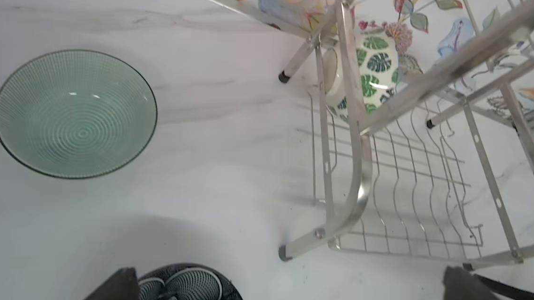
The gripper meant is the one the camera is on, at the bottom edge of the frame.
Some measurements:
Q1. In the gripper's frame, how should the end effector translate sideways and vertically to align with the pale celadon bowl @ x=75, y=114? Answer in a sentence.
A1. Move the gripper 200 mm to the left and 52 mm down.

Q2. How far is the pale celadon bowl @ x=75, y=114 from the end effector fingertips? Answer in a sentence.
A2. The gap is 292 mm.

